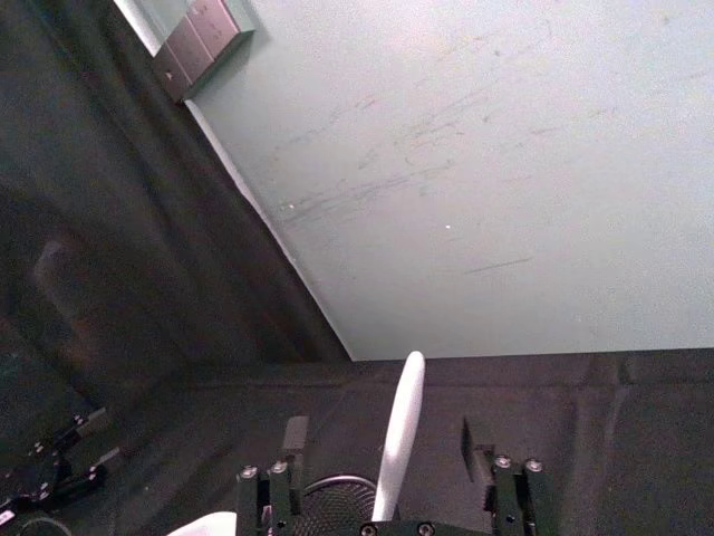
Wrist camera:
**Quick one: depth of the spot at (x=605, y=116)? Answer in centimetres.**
53.1 cm

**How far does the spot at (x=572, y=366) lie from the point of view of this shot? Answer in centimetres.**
35.8 cm

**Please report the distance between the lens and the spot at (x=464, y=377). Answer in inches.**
16.6 in

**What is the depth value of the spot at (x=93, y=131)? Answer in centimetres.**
82.8 cm

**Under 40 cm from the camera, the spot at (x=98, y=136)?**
no

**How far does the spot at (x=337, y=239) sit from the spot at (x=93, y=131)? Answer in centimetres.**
51.0 cm

